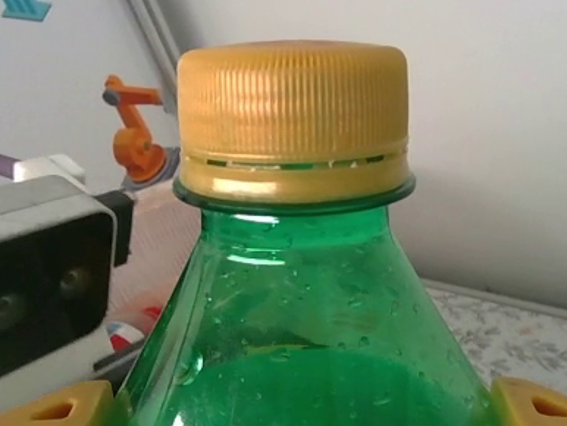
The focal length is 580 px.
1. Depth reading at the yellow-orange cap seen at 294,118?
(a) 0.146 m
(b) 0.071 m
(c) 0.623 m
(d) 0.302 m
(b)
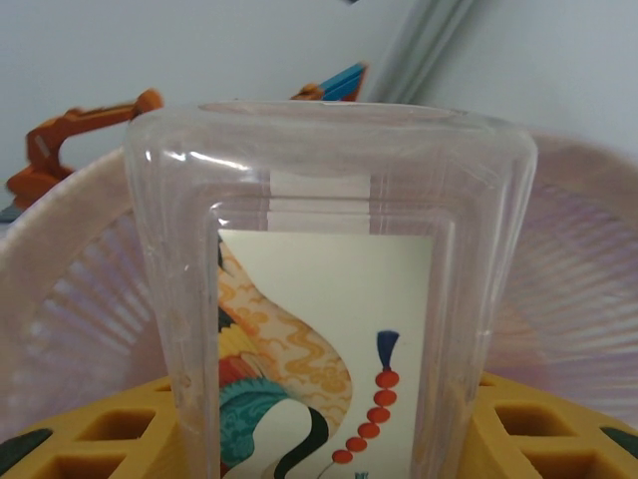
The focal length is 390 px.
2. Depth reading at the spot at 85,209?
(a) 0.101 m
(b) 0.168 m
(a)
